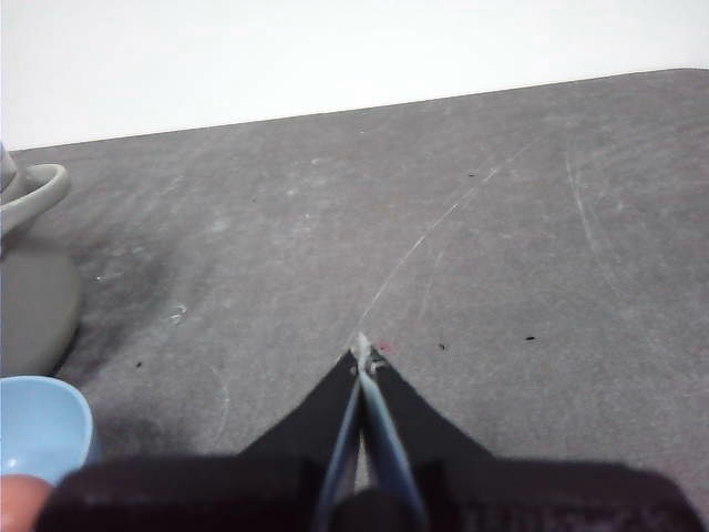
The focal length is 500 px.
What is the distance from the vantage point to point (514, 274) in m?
0.357

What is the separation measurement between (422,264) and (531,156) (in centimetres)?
22.1

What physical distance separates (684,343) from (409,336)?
0.156 meters

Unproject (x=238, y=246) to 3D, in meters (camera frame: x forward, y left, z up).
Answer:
(0.441, 0.110, 0.016)

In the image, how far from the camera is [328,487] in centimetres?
7.9

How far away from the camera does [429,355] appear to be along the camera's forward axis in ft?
0.988

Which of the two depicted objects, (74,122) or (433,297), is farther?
(74,122)

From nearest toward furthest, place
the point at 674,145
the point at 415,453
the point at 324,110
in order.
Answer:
1. the point at 415,453
2. the point at 674,145
3. the point at 324,110

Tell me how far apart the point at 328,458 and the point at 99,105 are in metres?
0.822

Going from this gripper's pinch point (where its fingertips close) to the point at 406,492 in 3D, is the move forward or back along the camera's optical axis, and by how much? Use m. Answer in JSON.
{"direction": "back", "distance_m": 0.056}

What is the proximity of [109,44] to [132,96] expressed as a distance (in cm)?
7.4

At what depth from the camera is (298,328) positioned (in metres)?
0.338

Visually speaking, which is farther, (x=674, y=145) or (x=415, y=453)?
(x=674, y=145)

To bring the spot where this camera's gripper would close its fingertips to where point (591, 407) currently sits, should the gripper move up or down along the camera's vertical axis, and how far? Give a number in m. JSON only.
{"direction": "down", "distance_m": 0.047}

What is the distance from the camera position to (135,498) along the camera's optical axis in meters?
0.052

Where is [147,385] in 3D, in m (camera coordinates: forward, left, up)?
(0.311, 0.133, -0.075)

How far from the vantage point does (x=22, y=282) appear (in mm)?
282

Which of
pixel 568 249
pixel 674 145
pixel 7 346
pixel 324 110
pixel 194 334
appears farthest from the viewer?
pixel 324 110

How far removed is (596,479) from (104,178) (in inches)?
26.76

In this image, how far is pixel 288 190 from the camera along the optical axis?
1.739ft

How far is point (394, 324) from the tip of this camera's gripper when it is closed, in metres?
0.196

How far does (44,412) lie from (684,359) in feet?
1.093

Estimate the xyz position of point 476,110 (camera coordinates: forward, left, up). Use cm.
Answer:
(67.4, -15.3, 20.8)

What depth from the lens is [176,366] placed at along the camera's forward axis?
0.322m

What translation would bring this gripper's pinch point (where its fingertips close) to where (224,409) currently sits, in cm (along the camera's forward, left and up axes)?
(15.3, 7.9, -5.7)

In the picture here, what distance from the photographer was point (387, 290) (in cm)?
36.0

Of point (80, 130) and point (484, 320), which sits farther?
point (80, 130)
